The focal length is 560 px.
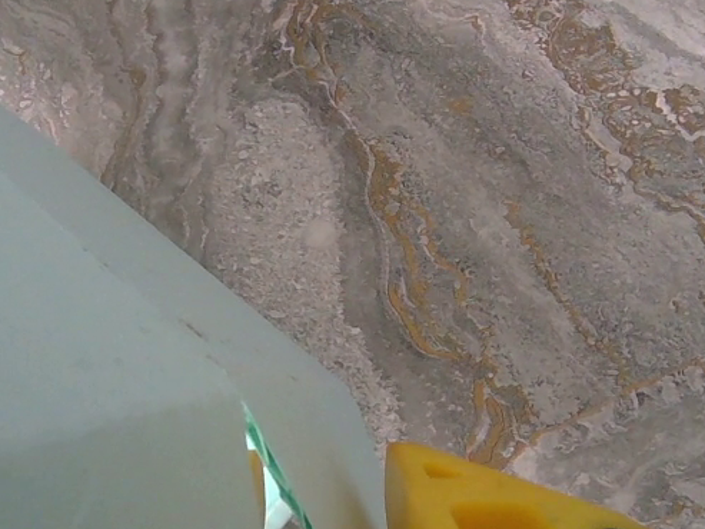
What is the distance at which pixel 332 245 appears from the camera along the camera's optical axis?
211 millimetres

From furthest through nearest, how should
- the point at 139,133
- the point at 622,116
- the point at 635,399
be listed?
the point at 139,133 > the point at 622,116 > the point at 635,399

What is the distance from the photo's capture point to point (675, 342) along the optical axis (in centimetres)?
18.9

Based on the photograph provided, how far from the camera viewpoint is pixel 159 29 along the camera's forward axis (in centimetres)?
24.8

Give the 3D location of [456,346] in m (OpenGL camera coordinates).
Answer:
(0.036, -0.028, -0.196)

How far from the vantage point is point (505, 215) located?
0.680 feet

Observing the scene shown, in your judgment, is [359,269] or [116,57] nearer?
[359,269]

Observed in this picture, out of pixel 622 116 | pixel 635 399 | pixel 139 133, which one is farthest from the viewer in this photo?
pixel 139 133

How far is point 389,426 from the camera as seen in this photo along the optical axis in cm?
19.1

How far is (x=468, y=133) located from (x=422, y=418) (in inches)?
4.25

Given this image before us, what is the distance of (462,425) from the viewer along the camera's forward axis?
0.618 ft

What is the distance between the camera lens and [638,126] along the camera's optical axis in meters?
0.21

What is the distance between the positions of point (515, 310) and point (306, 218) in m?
0.08

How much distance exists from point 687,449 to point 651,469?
13 millimetres

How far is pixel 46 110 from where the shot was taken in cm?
24.3

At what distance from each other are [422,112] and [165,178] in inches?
4.25

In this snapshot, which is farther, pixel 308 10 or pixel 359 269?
pixel 308 10

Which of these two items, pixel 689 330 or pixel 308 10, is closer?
pixel 689 330

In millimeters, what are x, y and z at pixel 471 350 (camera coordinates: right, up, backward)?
(41, -30, -195)

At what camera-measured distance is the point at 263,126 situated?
228mm

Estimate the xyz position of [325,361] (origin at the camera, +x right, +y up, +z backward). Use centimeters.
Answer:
(-1.0, -3.4, -19.9)

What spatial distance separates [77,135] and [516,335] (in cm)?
19.9

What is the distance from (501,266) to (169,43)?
6.83 inches
